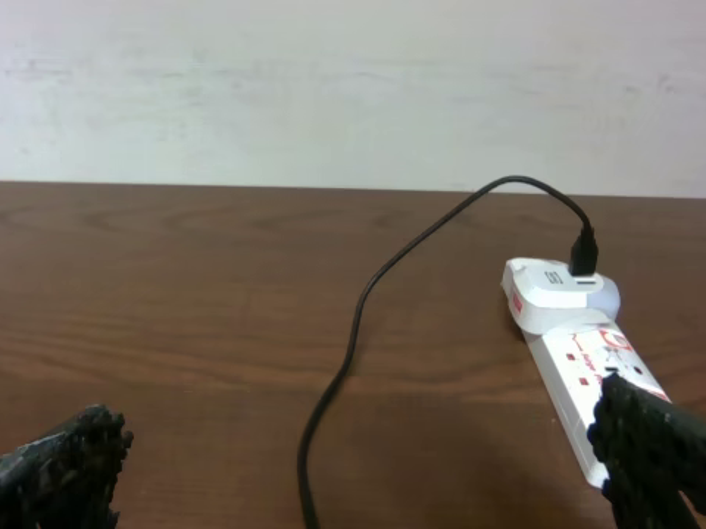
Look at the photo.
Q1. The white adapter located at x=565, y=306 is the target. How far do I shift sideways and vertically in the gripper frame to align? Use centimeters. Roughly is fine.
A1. Move 15 cm right and 9 cm down.

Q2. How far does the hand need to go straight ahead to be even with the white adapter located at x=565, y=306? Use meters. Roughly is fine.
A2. 0.21 m more.

